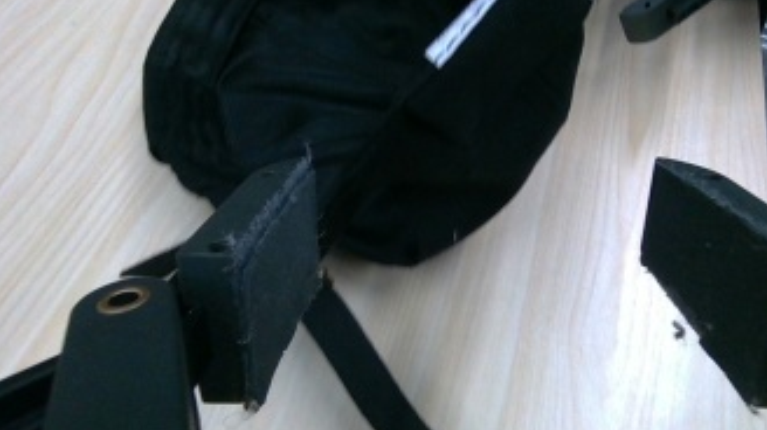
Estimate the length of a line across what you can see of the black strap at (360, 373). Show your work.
Actual span ≈ 1.4 cm
Endpoints: (344, 384), (379, 361)
Apparent span = √((379 - 344)² + (384 - 361)²) = 42 px
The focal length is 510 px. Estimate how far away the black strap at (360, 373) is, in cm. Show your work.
Distance = focal length × actual span / apparent span = 510 × 1.4 / 42 = 17.0 cm
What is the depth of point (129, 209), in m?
0.23
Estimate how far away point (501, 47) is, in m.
0.15
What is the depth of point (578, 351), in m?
0.20
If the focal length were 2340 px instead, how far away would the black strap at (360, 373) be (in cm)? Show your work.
Distance = focal length × actual span / apparent span = 2340 × 1.4 / 42 = 78.0 cm
